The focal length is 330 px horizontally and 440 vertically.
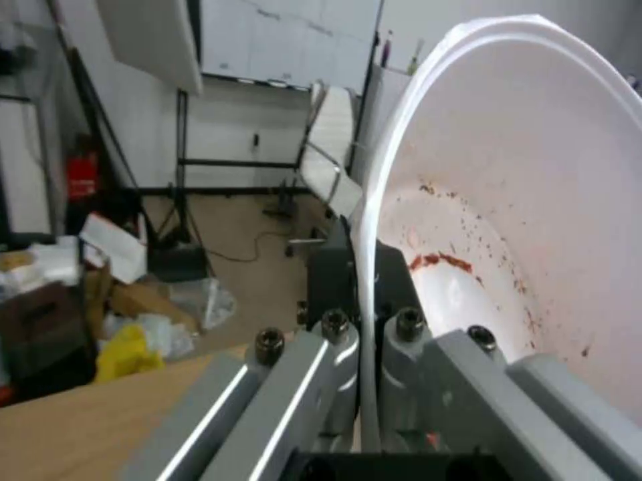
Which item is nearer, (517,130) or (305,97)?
(517,130)

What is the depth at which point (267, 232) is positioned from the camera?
2.83 m

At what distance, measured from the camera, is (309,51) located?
9.257 feet

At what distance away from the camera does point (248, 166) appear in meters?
3.03

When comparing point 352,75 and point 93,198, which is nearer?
point 93,198

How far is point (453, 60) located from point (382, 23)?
343.1cm

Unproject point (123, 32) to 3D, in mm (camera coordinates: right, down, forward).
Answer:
(-854, -679, 1396)

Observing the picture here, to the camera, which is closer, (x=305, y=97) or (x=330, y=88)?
(x=330, y=88)

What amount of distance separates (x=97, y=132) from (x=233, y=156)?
3.522 feet

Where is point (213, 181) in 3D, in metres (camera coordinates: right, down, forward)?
(-0.975, -0.411, 2.969)

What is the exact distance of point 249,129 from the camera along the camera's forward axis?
9.811ft

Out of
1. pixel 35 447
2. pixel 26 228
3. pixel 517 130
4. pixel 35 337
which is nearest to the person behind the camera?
pixel 517 130

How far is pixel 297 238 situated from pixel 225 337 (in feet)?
3.84

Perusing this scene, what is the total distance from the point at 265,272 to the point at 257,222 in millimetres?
570

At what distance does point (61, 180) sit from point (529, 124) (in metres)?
2.22

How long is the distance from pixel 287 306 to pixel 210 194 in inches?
50.78

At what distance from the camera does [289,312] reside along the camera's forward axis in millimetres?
2181

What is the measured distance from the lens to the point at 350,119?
2.70 meters

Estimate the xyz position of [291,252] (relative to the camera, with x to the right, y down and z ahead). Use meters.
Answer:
(-0.235, 0.068, 2.694)

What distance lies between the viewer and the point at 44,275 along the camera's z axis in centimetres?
87.3

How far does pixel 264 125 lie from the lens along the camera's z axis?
10.027 ft

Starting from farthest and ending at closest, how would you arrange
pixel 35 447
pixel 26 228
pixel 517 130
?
pixel 26 228 > pixel 35 447 > pixel 517 130

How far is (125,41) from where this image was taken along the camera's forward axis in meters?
1.43
